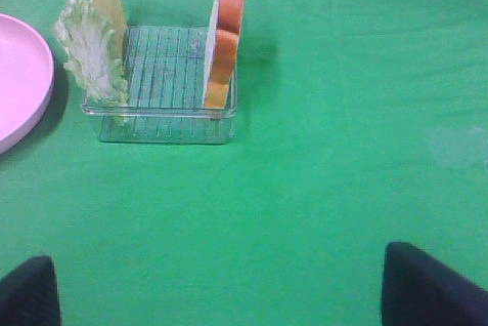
1. For the fingers to point straight at the crinkled pale-green lettuce leaf, how much horizontal and vertical travel is needed?
Left by 10.0 centimetres; up by 1.2 centimetres.
2. How far ahead, along the approach direction, is the crinkled pale-green lettuce leaf from the gripper fingers?
33.4 centimetres.
